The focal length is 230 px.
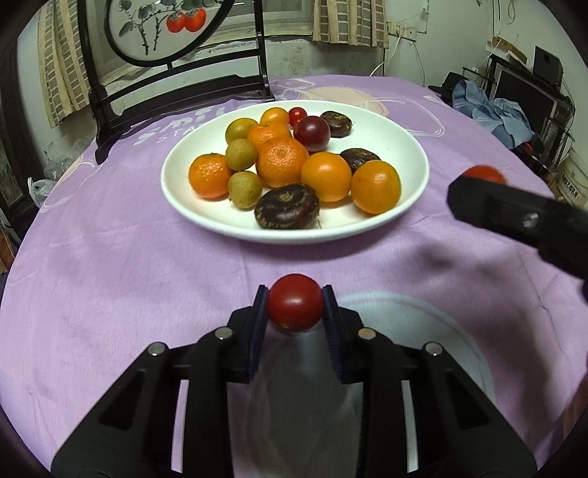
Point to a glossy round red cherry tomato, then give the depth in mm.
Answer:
(294, 302), 101 mm

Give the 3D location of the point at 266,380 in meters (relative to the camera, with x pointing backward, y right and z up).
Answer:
(-0.102, -0.015, -0.078)

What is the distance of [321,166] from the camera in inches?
5.94

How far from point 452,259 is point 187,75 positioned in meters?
1.09

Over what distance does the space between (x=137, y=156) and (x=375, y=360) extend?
1.174 ft

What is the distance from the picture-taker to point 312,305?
0.10 meters

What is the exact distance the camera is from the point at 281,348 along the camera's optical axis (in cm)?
11.4

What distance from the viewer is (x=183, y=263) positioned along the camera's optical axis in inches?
5.88

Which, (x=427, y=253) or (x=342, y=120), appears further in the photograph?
(x=342, y=120)

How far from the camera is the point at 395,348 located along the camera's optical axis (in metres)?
0.07

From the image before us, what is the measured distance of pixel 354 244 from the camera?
0.512 feet

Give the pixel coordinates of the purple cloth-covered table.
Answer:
(110, 265)

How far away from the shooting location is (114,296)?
128 millimetres

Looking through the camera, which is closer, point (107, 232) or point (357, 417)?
point (357, 417)

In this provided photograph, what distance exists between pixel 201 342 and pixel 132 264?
0.13m

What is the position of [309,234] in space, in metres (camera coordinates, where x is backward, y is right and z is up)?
(-0.117, 0.008, 0.000)

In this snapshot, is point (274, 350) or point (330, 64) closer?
point (274, 350)

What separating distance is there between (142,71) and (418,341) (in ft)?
3.91

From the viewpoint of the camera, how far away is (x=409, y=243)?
0.507ft
